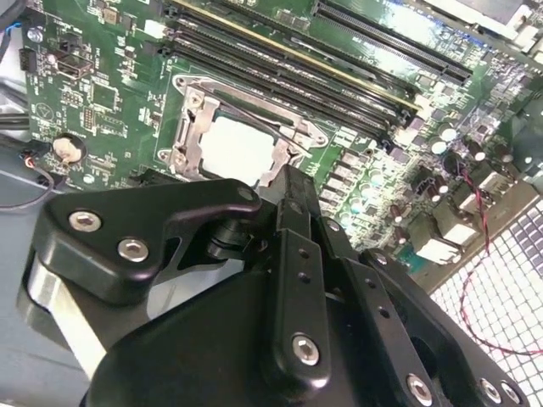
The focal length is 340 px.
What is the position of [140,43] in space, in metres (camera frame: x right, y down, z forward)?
(-0.076, -0.092, 0.194)

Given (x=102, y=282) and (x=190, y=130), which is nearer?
(x=102, y=282)

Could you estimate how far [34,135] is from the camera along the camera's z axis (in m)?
0.242

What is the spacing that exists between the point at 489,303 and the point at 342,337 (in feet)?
0.520

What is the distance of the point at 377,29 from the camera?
0.557 ft

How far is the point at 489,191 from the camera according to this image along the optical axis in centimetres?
20.9

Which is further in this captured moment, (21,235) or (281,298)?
(21,235)

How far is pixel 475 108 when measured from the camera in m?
0.195

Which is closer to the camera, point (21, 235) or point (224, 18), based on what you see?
point (224, 18)

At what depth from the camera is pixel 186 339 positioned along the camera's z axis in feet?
0.204

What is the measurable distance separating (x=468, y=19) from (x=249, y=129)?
130 millimetres

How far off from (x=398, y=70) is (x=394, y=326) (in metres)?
0.156

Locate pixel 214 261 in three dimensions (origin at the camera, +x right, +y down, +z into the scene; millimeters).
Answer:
(-18, 19, 106)

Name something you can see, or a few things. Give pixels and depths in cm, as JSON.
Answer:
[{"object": "cpu", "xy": [238, 144], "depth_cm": 21.8}]

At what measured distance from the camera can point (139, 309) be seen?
7.1cm

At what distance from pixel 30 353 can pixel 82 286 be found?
158mm

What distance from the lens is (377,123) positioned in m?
0.205

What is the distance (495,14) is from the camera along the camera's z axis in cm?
10.8
